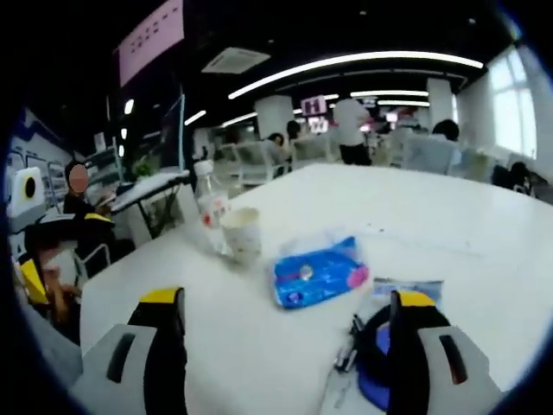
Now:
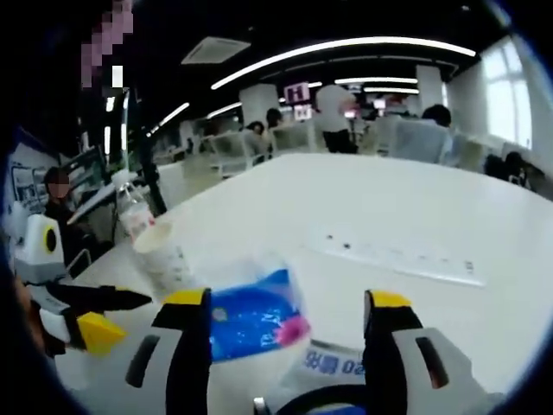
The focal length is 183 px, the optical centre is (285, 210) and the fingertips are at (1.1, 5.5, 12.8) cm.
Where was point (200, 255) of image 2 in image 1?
[265, 236]
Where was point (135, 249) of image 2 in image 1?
[222, 227]
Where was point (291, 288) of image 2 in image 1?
[356, 249]
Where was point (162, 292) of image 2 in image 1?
[235, 267]
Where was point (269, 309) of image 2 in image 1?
[341, 265]
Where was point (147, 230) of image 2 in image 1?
[227, 214]
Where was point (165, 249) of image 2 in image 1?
[254, 226]
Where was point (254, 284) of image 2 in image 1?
[331, 248]
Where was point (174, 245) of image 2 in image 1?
[259, 224]
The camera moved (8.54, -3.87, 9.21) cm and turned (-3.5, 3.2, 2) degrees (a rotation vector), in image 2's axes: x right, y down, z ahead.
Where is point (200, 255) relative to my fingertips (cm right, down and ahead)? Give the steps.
In image 1: (265, 236)
Lens distortion: too large to triangulate
Depth by eye: about 27.9 cm
Right of the camera: about -14.4 cm
Down from the camera: about 7.5 cm
Offset = (right, down, depth) - fingertips = (-14.4, 7.5, 27.9) - (1.1, 5.5, 12.8) = (-15.5, 2.0, 15.1) cm
Between the fingers? no
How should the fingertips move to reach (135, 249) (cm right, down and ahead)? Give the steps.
In image 1: (222, 227)
Lens distortion: too large to triangulate
Depth by eye: about 17.2 cm
Right of the camera: about -19.2 cm
Down from the camera: about 4.9 cm
Offset = (right, down, depth) - fingertips = (-19.2, 4.9, 17.2) - (1.1, 5.5, 12.8) = (-20.3, -0.6, 4.4) cm
Between the fingers? no
